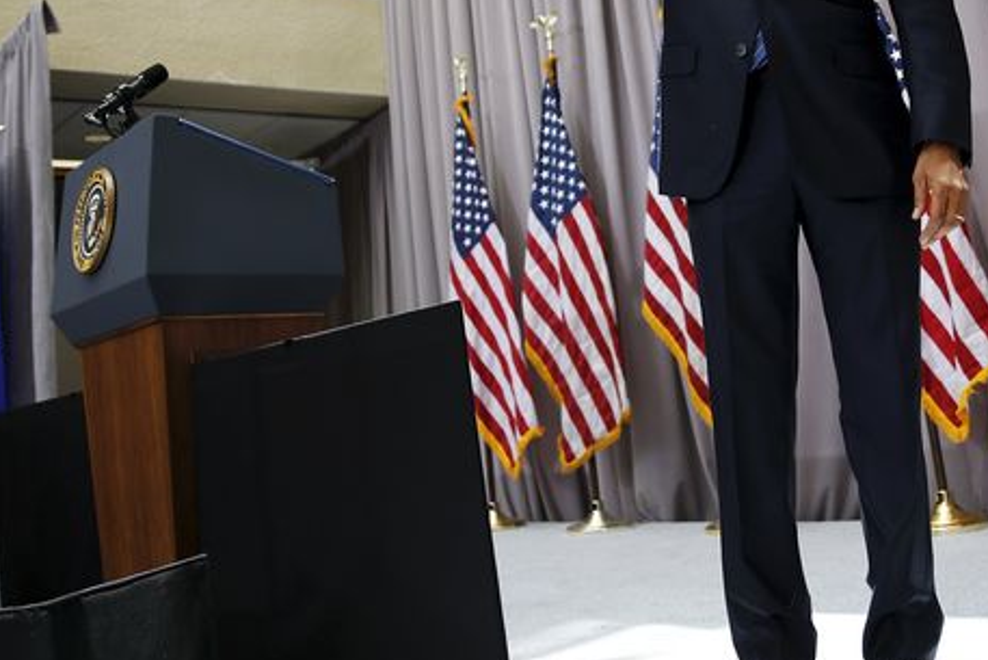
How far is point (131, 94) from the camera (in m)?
1.649
